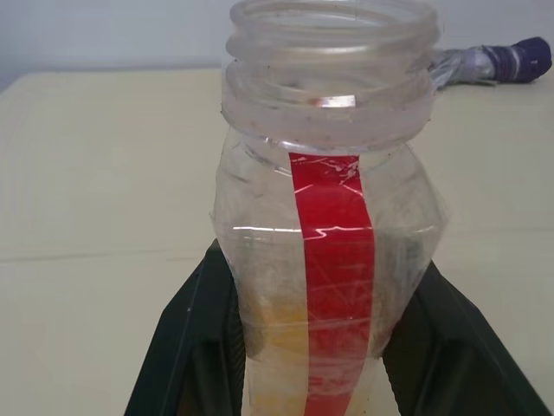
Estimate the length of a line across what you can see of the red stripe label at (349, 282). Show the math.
Actual size: about 1.2 cm
Endpoints: (307, 285), (372, 281)
Size in pixels = sqrt((372 - 307)^2 + (285 - 281)^2) = 65 px
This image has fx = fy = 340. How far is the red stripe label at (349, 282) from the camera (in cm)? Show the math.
Depth = focal length * actual size / size in pixels = 340 * 1.2 / 65 = 6.3 cm
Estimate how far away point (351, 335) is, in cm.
6.4
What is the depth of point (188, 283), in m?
0.07
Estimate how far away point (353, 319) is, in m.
0.06
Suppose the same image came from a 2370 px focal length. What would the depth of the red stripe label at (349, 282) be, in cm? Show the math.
Depth = focal length * actual size / size in pixels = 2370 * 1.2 / 65 = 43.8 cm
